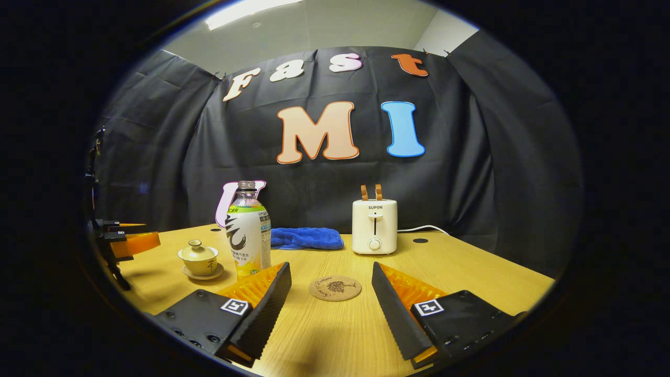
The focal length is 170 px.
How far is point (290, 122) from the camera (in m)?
0.759
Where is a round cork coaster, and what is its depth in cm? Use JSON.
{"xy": [331, 288], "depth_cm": 25.8}
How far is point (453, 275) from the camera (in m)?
0.237
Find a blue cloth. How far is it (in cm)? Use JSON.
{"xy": [291, 239], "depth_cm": 52.5}
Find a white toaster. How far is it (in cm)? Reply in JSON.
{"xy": [373, 212], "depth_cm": 42.1}
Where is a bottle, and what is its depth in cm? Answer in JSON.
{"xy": [247, 219], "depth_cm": 17.9}
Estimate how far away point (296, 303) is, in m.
0.209
